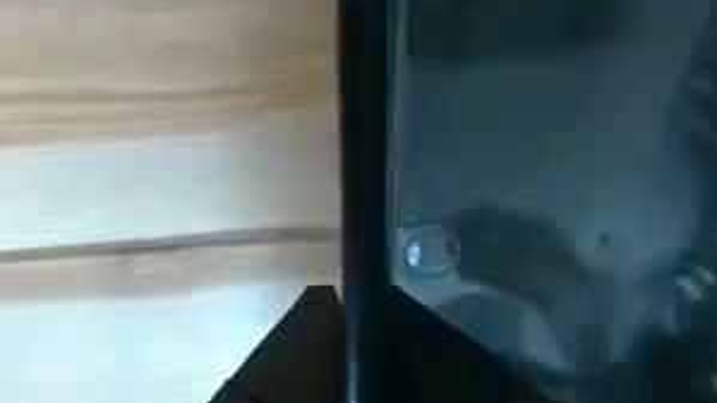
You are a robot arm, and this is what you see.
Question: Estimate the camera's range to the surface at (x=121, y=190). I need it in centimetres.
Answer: 15.0 centimetres

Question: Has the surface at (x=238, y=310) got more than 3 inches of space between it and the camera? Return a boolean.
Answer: true

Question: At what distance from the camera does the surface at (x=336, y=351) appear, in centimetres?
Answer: 8.4 centimetres

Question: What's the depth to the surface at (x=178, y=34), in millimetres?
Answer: 136 millimetres

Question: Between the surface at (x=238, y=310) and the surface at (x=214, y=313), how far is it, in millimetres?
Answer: 5 millimetres

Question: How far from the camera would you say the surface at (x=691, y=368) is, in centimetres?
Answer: 18.0 centimetres

